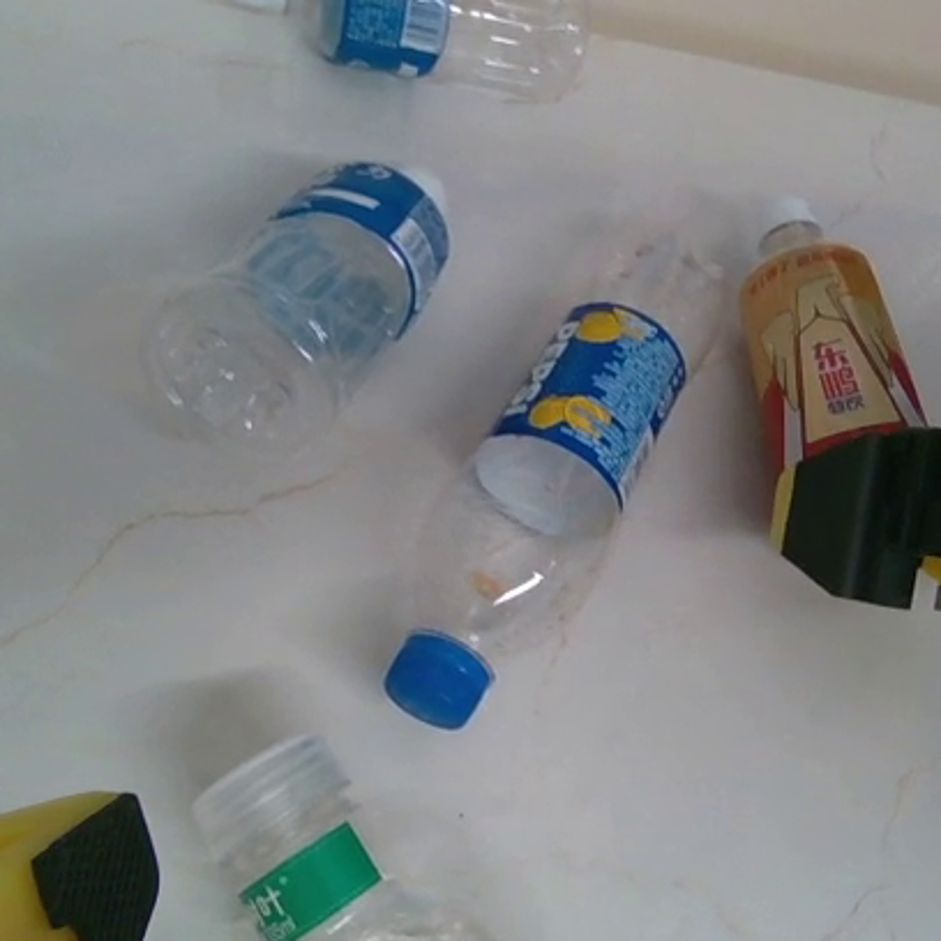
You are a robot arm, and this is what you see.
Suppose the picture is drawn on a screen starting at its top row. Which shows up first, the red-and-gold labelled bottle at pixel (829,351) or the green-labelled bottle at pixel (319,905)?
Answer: the red-and-gold labelled bottle
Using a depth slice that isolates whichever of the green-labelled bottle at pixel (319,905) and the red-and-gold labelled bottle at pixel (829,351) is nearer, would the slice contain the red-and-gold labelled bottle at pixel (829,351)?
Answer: no
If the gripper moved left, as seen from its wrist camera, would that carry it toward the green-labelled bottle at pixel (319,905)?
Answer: yes
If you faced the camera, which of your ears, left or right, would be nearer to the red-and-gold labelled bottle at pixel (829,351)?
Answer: left
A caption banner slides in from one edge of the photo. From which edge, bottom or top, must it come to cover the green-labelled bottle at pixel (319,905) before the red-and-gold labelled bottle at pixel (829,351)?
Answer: bottom
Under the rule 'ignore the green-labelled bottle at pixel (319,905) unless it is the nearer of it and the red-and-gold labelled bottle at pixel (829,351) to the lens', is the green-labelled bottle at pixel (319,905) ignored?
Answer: no
